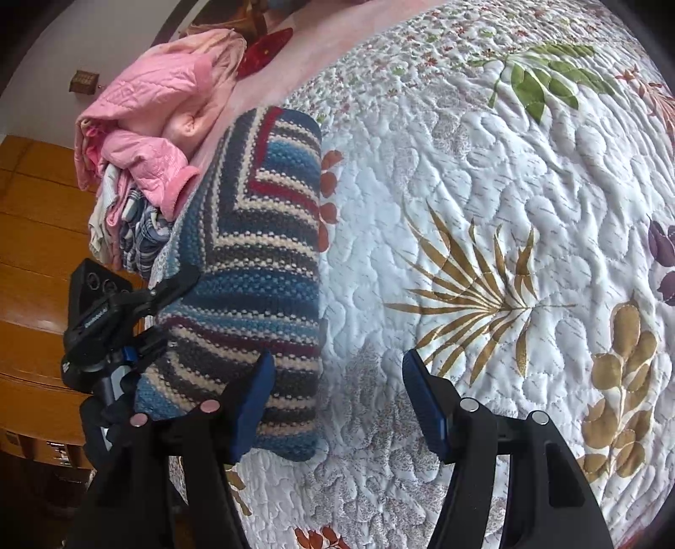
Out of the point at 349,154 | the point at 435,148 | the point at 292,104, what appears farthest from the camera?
the point at 292,104

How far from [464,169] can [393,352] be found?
11.7 cm

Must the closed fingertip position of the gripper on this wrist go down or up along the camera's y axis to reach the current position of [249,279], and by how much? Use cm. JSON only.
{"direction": "up", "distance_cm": 4.1}

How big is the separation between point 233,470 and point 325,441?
17.7cm

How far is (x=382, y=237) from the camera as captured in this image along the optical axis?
0.534 ft

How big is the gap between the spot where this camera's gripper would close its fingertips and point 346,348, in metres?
0.039

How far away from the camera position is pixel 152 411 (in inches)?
4.67

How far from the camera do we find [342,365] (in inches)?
6.58

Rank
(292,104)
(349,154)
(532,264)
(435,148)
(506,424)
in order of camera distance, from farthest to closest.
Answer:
(292,104)
(349,154)
(435,148)
(532,264)
(506,424)

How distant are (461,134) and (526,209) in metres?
0.067

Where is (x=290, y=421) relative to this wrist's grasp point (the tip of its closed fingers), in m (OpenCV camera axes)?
(-0.030, 0.046, 0.013)

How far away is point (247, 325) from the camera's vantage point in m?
0.148

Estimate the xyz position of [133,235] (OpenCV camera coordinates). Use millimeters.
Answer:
(-619, -156, 589)

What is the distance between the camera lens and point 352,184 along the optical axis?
0.186m

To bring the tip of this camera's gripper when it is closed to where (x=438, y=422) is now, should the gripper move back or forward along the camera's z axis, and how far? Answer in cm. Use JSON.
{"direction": "back", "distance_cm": 5.8}

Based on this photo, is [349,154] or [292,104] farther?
[292,104]

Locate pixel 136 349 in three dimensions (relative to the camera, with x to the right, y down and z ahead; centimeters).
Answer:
(-19.2, 5.9, 18.6)

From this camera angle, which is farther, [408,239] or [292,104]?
[292,104]

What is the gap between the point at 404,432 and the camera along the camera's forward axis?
0.424 ft

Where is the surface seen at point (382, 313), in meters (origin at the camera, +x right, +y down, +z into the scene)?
(0.027, 0.016, 0.155)

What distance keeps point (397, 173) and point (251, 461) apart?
0.297m

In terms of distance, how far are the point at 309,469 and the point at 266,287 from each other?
0.146 metres

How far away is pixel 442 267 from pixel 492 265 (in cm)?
2.8

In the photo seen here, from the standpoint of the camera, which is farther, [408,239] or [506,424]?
[408,239]

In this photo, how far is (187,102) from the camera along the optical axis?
1.617 ft

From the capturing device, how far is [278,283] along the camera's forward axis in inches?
6.12

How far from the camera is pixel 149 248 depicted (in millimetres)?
605
